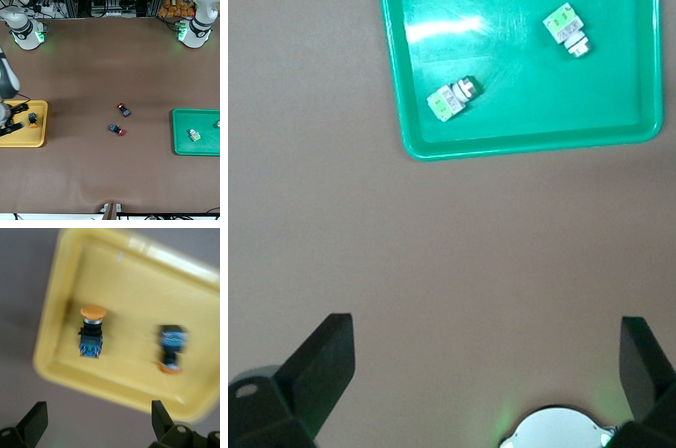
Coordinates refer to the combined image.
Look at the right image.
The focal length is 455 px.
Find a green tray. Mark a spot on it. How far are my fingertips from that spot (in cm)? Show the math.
Where the fingertips would meet: pixel (487, 343), depth ≈ 16.4 cm
Green tray: pixel (524, 132), depth ≈ 61.1 cm
Ahead = object depth - fingertip depth = 61.1 - 16.4 = 44.7 cm
Right of the fingertips ≈ 2.2 cm
Down from the fingertips ≈ -11.5 cm
Distance = √(ahead² + right² + down²) = √(44.7² + 2.2² + (-11.5)²) = 46.2 cm
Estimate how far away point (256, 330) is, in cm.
70.1
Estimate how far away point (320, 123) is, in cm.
61.5
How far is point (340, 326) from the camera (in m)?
0.140
